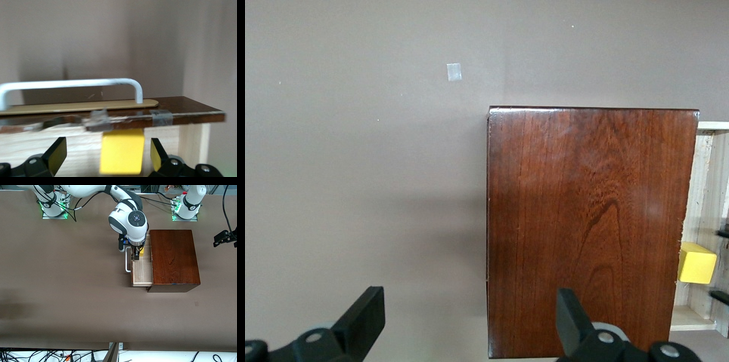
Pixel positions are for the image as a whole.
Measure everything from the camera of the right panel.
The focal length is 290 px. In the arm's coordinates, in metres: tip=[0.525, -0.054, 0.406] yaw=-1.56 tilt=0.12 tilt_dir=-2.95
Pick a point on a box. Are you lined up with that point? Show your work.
Box: pixel (585, 227)
Going straight down, the gripper lands at: (479, 173)
Offset right in the picture ~ 0.138 m
Offset up in the picture ~ -0.039 m
Picture right, in the arm's axes = (cos(yaw), sin(yaw)) = (cos(-1.56), sin(-1.56)) = (0.011, -1.000)
Picture up, in the arm's axes = (-sin(yaw), cos(yaw)) = (1.000, 0.011)
Move = offset right * picture right + offset up * picture up = 0.138 * (0.011, -1.000) + (-0.039) * (1.000, 0.011) = (-0.037, -0.138) m
Goal = tip + move = (0.525, -0.054) + (-0.037, -0.138) = (0.488, -0.192) m
Distance to move = sqrt((-0.037)**2 + (-0.138)**2) = 0.143 m
Lined up (within 0.02 m)? 0.143 >= 0.02, so no
